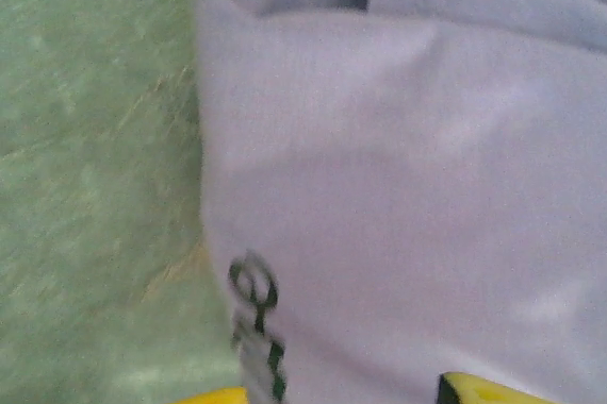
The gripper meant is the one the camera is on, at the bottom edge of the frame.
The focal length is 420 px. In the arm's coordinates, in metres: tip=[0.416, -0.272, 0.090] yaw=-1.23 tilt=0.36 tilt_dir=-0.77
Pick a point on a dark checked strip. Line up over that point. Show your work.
Dark checked strip: pixel (259, 356)
Spot straight below the gripper: (284, 286)
Error right in the image ≈ -0.011 m
Error up in the image ≈ -0.028 m
Image right, in the arm's axes = (cos(yaw), sin(yaw)) = (cos(-1.23), sin(-1.23)) = (0.334, -0.942)
Image up, in the arm's axes = (-sin(yaw), cos(yaw)) = (0.942, 0.334)
Move = error right * image right + error up * image up = -0.011 * (0.334, -0.942) + (-0.028) * (0.942, 0.334) = (-0.030, 0.001) m
New position = tip + move = (0.416, -0.272) + (-0.030, 0.001) = (0.386, -0.271) m
Length of the move = sqrt((-0.030)^2 + 0.001^2) = 0.030 m
Already lined up (within 0.02 m)? 0.030 >= 0.02, so no
